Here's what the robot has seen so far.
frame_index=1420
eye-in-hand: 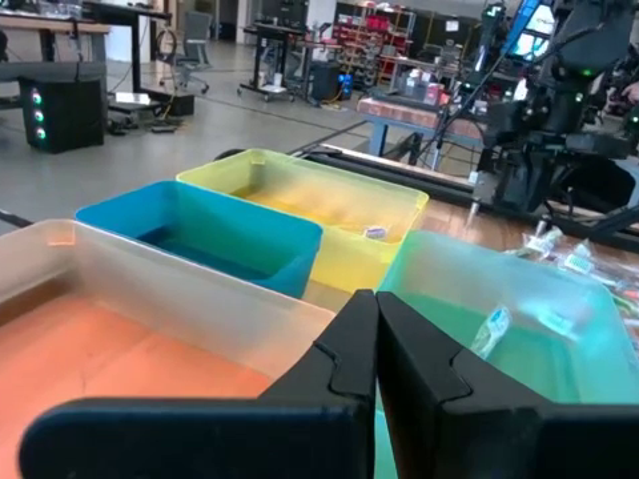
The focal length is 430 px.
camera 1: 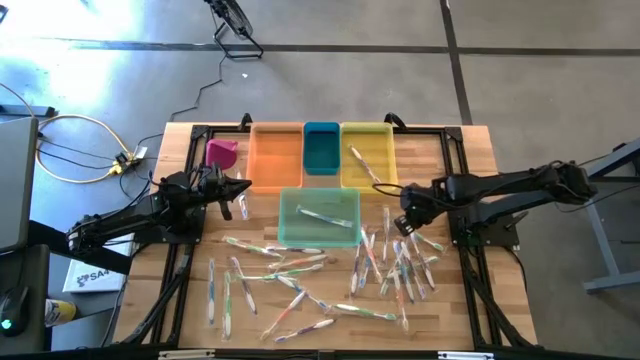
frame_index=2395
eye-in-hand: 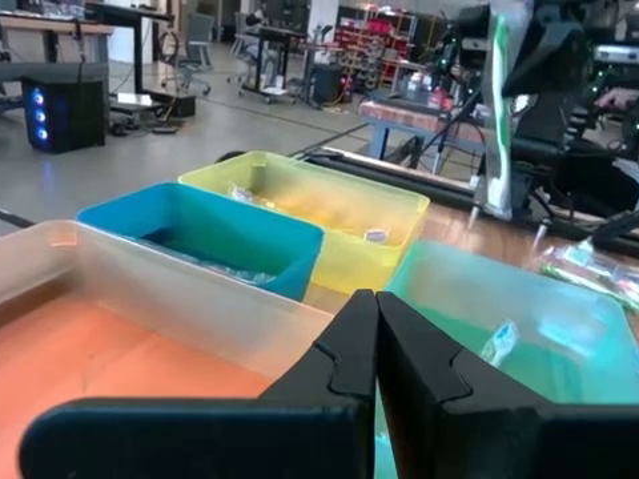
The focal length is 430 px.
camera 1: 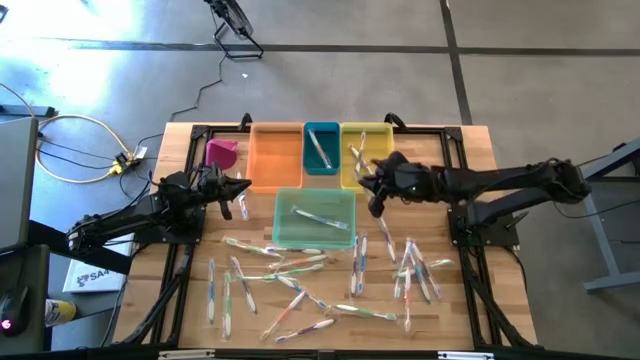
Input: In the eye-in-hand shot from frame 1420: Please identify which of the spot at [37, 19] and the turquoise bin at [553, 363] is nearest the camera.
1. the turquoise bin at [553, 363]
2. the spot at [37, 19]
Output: 1
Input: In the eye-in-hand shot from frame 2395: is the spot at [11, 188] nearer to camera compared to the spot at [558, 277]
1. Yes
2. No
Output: 2
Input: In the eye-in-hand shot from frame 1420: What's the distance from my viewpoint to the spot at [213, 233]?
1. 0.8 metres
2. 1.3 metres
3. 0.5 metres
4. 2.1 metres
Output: 3
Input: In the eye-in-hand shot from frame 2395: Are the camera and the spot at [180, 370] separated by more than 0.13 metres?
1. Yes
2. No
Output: 1
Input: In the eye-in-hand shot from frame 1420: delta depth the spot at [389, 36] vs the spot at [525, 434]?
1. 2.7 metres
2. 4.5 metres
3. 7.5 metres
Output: 2
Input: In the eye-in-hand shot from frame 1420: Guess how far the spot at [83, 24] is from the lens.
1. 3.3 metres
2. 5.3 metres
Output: 1
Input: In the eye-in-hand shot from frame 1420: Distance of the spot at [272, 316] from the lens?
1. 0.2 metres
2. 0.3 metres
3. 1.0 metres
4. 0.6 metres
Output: 2
